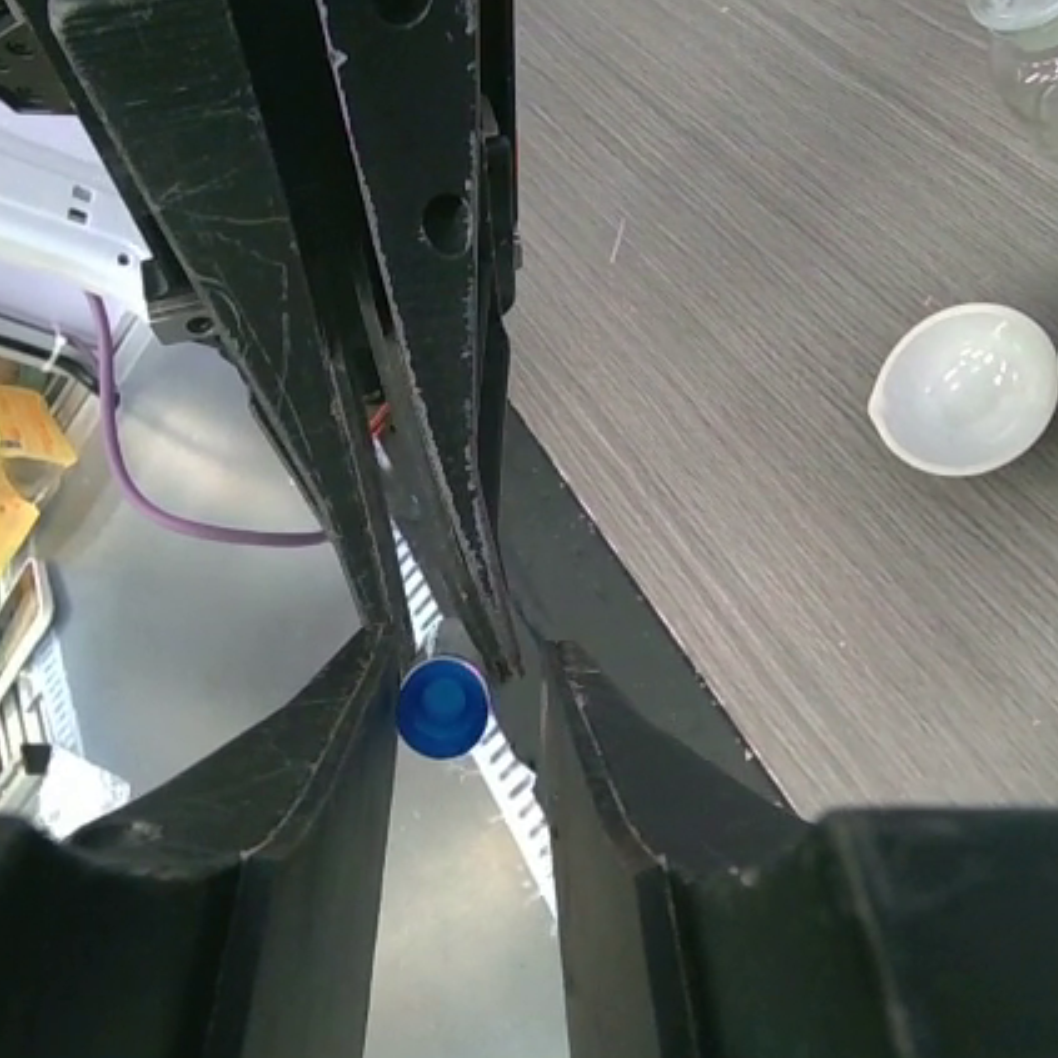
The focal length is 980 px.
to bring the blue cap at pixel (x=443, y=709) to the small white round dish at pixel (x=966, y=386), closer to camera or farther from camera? farther
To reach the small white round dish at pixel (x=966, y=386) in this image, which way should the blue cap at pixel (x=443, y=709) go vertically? up
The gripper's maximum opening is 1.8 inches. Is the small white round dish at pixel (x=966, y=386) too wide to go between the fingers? yes
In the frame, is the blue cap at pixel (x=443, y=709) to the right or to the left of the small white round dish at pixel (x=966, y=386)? left
